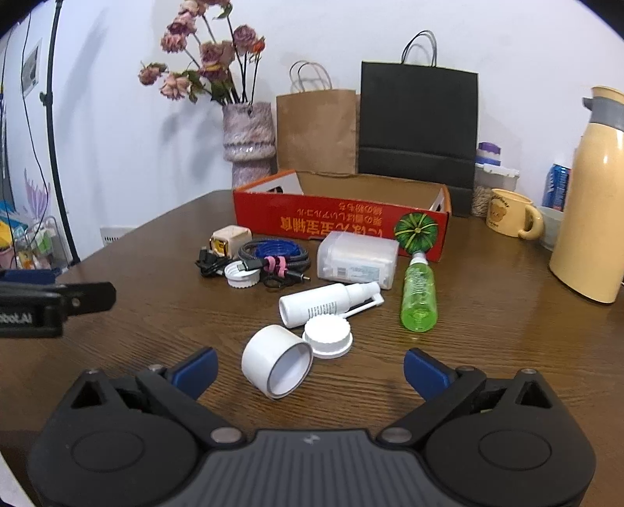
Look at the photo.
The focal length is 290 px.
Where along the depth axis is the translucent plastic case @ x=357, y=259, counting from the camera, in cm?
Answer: 30.2
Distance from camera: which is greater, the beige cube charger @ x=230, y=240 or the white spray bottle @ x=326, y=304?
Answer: beige cube charger
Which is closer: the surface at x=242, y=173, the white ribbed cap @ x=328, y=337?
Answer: white ribbed cap @ x=328, y=337
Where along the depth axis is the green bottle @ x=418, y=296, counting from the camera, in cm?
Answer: 24.5
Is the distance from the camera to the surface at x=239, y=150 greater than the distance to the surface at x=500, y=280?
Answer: Yep
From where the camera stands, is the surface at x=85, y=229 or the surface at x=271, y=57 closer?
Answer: surface at x=271, y=57
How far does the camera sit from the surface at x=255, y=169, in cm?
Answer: 67.3
